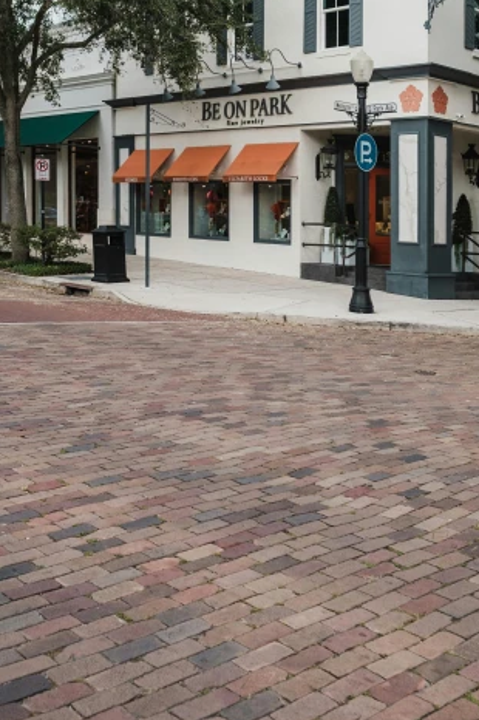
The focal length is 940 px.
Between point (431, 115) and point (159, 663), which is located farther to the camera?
point (431, 115)

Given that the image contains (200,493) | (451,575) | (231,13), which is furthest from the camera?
(231,13)

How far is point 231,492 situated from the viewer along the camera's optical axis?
5.32 meters

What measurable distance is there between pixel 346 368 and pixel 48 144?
61.7ft

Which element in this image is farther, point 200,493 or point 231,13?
point 231,13

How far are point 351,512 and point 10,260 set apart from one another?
1796 cm

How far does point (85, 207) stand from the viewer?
27.4 m

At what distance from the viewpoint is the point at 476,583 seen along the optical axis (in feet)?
13.8

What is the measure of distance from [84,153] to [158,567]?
2431 centimetres

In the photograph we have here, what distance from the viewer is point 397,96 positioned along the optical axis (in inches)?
757

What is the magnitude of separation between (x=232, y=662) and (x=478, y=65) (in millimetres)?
19187

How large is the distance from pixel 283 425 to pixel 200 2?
1547 cm

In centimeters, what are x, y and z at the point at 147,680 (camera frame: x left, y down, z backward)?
(31, 108, -332)

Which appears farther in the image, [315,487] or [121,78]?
[121,78]

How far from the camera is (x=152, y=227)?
2524 cm

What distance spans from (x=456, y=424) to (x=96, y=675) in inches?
181

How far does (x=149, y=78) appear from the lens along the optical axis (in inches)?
965

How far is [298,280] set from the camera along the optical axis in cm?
2117

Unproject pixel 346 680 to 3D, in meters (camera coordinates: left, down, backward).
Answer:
(-0.37, 1.09, -3.37)

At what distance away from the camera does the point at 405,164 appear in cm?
1924

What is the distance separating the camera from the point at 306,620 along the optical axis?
12.5 feet

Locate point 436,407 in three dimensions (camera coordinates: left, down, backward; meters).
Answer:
(-1.65, 0.38, -8.03)

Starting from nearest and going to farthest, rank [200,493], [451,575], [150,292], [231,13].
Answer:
[451,575]
[200,493]
[150,292]
[231,13]
